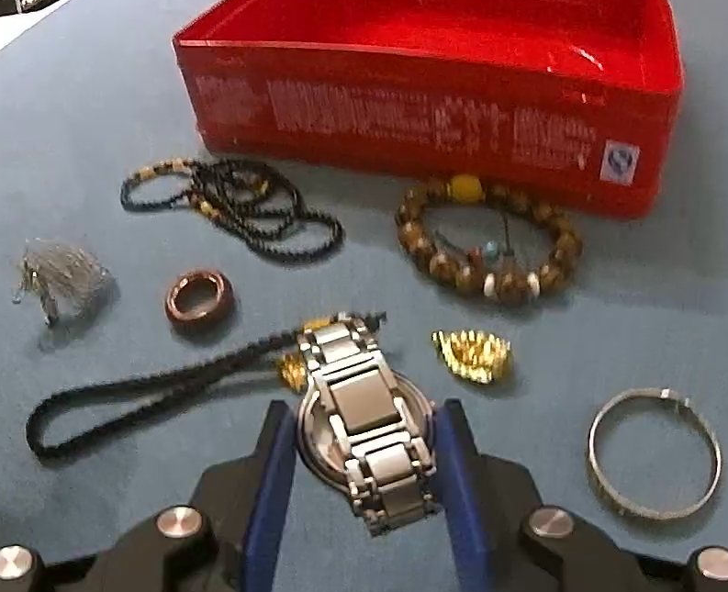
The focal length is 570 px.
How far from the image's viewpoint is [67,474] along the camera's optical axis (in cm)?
17.9

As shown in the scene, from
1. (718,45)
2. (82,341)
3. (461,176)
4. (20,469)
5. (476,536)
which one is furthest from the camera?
(718,45)

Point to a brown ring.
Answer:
(201, 305)

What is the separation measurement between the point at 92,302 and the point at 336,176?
0.425ft

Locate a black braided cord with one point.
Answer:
[144,401]

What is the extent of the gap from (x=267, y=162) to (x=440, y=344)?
143 millimetres

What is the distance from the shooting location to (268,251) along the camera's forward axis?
23.9 cm

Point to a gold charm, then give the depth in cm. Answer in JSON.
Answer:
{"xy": [472, 357], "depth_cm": 19.2}

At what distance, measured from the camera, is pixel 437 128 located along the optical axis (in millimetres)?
236

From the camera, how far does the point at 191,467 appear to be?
0.18m

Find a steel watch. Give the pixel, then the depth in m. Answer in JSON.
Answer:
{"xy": [364, 415], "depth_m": 0.113}

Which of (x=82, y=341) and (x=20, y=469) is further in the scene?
(x=82, y=341)

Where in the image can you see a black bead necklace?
(240, 204)

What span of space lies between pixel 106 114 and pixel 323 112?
7.20 inches

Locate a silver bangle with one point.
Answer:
[655,456]

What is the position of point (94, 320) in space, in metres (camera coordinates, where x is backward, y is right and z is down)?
(-0.225, -0.117, 0.011)

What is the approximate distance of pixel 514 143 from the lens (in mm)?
227

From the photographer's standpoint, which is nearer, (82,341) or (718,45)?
(82,341)

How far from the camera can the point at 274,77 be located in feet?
0.81

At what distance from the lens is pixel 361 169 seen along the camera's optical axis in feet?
0.88

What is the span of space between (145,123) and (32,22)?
5.763ft

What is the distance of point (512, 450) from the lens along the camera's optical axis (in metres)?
0.17

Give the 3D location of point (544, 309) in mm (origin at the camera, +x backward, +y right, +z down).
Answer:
(-206, 69, 5)
